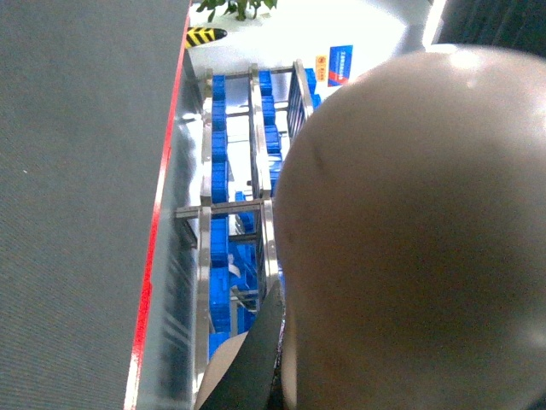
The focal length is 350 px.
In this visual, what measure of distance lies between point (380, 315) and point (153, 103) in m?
0.561

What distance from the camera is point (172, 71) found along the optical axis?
2.188ft

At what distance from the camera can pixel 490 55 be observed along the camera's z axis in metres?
0.057

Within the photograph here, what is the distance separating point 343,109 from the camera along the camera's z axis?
0.060m

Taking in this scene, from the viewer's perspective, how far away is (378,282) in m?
0.055

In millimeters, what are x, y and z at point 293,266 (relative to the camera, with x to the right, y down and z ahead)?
(2, 11, 67)

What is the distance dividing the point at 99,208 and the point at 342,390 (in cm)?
33.0

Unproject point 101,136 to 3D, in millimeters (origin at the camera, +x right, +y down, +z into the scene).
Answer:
(-188, -78, 355)

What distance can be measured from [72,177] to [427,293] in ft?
1.047

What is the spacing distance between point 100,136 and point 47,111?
0.078 metres

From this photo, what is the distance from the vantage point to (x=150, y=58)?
549 millimetres

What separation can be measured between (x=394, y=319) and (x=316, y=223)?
0.020 meters

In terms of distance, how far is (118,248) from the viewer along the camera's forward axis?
35.7cm

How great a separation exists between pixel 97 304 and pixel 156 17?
53.2 centimetres

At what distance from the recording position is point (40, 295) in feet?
0.782

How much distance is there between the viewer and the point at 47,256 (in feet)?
0.820

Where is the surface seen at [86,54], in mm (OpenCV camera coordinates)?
(-200, -162, 350)

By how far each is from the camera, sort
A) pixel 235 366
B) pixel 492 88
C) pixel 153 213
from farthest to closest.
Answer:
pixel 153 213, pixel 235 366, pixel 492 88

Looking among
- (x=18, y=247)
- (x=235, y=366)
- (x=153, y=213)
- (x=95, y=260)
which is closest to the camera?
(x=235, y=366)

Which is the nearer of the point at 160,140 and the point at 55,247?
the point at 55,247

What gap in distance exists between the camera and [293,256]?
0.217ft

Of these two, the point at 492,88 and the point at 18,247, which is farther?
the point at 18,247

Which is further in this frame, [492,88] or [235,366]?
[235,366]
